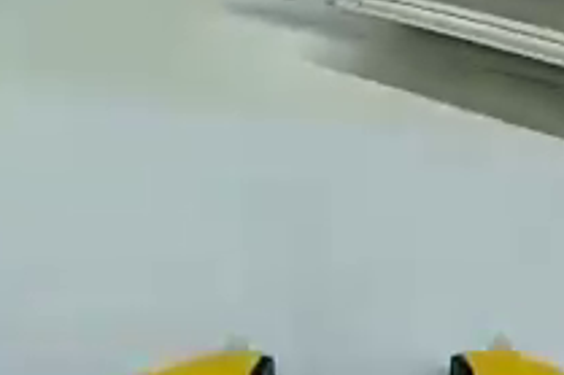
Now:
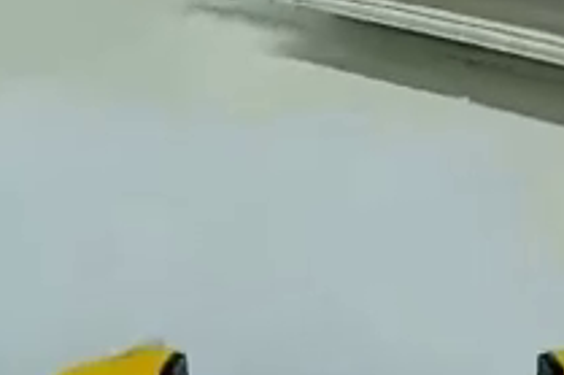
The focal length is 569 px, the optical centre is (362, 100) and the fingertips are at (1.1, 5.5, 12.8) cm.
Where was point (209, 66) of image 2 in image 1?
[257, 75]
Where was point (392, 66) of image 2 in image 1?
[462, 86]
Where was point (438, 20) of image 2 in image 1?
[518, 34]
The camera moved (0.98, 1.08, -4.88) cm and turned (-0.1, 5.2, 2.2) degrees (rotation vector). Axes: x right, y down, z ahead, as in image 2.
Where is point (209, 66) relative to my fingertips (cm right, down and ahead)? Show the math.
In image 1: (257, 75)
Lens distortion: too large to triangulate
Depth by eye ≈ 32.0 cm
Right of the camera ≈ -8.9 cm
Down from the camera ≈ -2.0 cm
Offset = (right, down, depth) − fingertips = (-8.9, -2.0, 32.0) − (1.1, 5.5, 12.8) = (-10.0, -7.5, 19.2) cm
Is that point where the fingertips would close? no
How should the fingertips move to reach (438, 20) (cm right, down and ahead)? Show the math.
In image 1: (518, 34)
Lens distortion: too large to triangulate
Depth by eye ≈ 29.6 cm
Right of the camera = (x − centre x) × depth ÷ focal length = (438 − 362) × 29.6 ÷ 569 = 4.0 cm
Down from the camera = (y − centre y) × depth ÷ focal length = (20 − 100) × 29.6 ÷ 569 = -4.2 cm
Offset = (right, down, depth) − fingertips = (4.0, -4.2, 29.6) − (1.1, 5.5, 12.8) = (2.9, -9.7, 16.8) cm
Is that point where the fingertips would close? no
